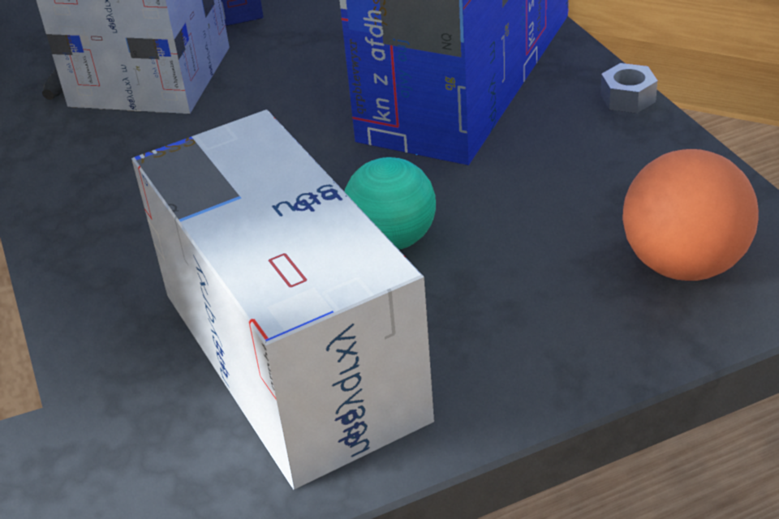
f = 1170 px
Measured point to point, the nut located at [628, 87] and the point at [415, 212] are 16.1 centimeters apart.
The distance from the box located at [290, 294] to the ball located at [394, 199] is 12.0 centimeters.
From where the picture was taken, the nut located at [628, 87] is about 61.4 centimeters away.
